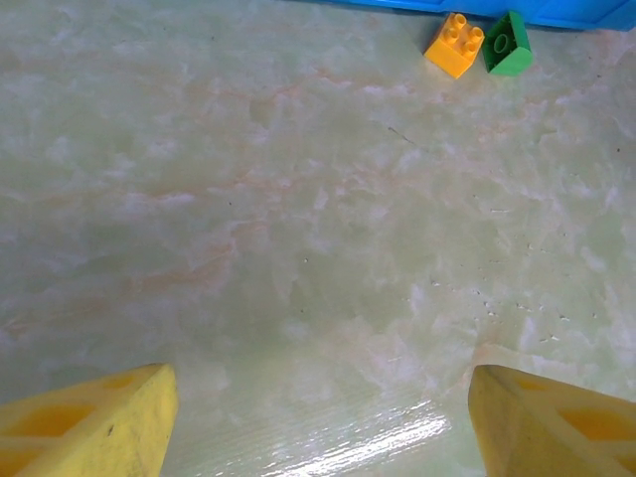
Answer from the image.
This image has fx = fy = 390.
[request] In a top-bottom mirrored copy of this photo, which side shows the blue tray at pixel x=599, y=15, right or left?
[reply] right
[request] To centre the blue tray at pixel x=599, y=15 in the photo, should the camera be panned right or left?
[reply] right
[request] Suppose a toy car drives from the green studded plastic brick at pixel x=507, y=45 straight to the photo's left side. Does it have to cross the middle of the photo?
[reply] yes
